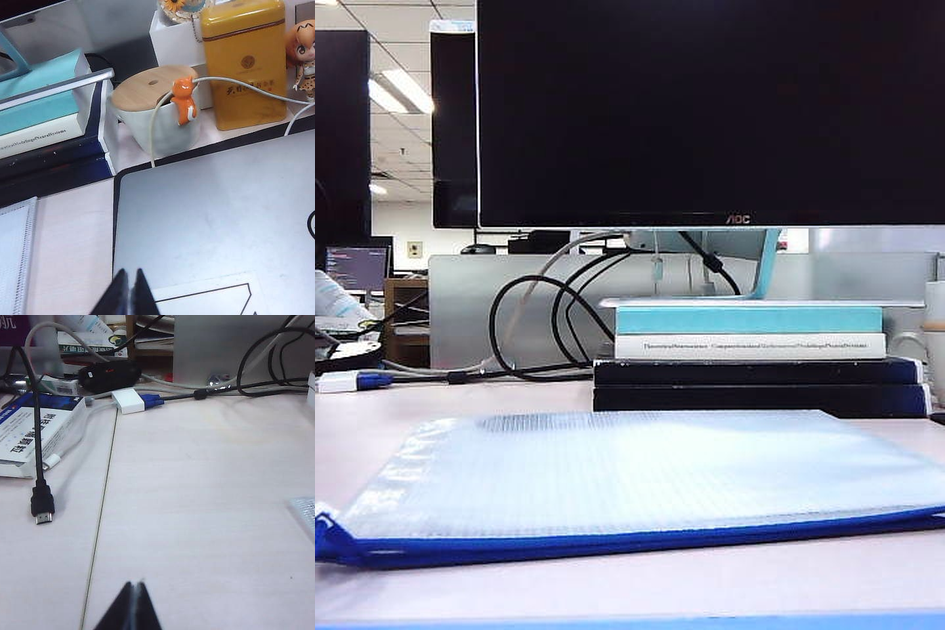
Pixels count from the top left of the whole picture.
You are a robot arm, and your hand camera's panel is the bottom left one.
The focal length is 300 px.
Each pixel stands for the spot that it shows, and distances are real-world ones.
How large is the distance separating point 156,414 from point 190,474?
0.162 m

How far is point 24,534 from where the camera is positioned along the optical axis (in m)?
0.269

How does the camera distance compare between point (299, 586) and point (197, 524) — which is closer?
point (299, 586)

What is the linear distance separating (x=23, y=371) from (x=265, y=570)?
48.4cm

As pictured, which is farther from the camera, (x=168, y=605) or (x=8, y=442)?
(x=8, y=442)

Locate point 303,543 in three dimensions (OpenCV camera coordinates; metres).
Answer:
(0.129, 0.062, 0.262)

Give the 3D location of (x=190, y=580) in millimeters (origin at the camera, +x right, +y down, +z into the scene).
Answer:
(25, 84, 232)

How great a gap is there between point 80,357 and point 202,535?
414mm

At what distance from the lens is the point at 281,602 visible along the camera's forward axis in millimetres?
217

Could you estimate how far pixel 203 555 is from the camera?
0.822 ft

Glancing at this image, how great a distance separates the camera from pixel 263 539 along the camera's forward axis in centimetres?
26.5

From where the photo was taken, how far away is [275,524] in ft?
0.920

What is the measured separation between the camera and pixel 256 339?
1.649 ft

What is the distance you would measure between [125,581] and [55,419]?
25.1 centimetres

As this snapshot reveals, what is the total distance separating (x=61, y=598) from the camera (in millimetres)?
220

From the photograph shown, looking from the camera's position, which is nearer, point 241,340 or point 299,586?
point 299,586

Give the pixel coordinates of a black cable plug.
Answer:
[42,505]

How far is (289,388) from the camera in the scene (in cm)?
53.7

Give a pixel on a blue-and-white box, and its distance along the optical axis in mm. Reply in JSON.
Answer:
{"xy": [21, 436], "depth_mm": 360}
